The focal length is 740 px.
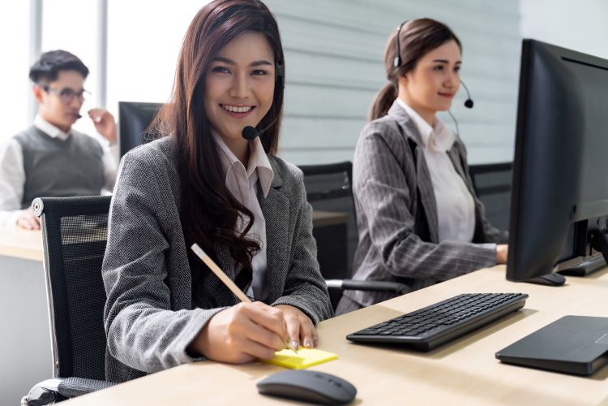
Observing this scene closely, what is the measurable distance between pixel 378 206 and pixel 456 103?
2.74 meters

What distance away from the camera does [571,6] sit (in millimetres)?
4793

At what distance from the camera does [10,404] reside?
2.50 meters

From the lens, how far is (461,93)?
4668 millimetres

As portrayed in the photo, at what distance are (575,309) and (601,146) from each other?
413mm

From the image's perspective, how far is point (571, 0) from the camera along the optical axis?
479 centimetres

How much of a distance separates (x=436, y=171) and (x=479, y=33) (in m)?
2.77

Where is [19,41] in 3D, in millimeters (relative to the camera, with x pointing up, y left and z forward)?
(770, 1356, 3500)

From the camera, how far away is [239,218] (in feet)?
4.65

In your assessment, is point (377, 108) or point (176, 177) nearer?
point (176, 177)

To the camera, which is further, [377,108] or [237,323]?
[377,108]

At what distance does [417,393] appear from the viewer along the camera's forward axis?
92 cm

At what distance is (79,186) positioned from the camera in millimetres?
3654

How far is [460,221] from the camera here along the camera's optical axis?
2271 mm

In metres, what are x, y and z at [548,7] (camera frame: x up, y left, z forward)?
(1.29, -1.62, 4.88)

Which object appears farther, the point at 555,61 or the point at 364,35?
the point at 364,35

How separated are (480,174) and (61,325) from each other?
2.17 metres

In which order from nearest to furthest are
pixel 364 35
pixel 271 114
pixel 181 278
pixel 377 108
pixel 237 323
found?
pixel 237 323
pixel 181 278
pixel 271 114
pixel 377 108
pixel 364 35

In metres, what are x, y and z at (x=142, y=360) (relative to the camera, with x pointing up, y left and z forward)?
(-0.23, 0.24, 1.09)

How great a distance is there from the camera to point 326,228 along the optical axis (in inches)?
88.9

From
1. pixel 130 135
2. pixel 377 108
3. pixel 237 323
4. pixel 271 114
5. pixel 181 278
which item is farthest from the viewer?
pixel 377 108

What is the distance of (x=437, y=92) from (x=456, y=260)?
25.9 inches

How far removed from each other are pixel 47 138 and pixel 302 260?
94.6 inches
